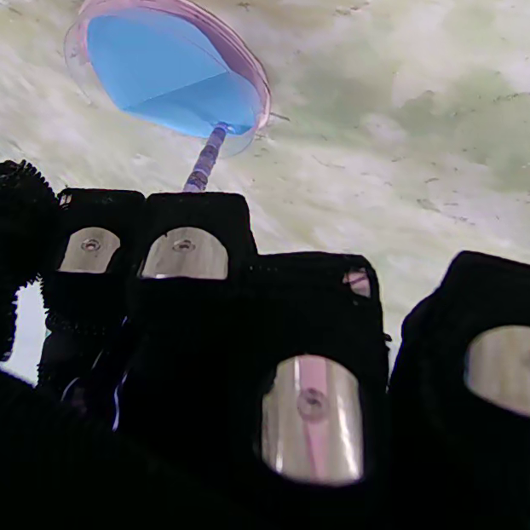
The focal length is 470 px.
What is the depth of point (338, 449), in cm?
5.2
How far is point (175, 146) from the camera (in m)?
0.260
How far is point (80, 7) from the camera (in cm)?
18.7
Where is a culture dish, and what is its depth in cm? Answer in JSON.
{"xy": [248, 70], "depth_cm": 17.7}
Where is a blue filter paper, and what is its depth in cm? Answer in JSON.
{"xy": [167, 74], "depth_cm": 19.8}
